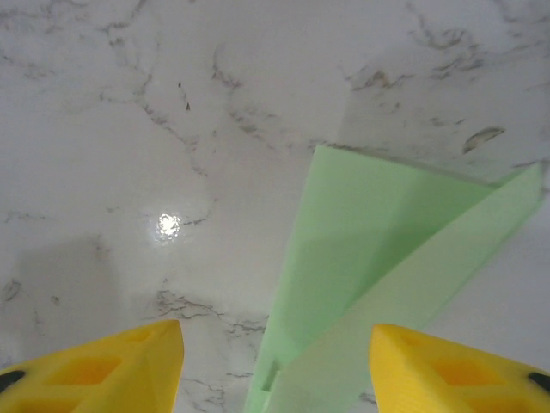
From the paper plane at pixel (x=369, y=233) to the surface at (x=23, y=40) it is 18.2 centimetres.
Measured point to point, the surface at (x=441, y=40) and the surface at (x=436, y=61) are 0.7 centimetres apart.
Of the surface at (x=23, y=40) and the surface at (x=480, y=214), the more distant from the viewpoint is the surface at (x=23, y=40).
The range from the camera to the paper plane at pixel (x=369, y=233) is 13.3 centimetres.
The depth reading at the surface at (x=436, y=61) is 12.3 centimetres.
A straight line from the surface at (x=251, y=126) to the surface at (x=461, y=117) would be 8.0 centimetres long.
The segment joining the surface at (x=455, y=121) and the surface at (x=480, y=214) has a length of 3.5 centimetres.
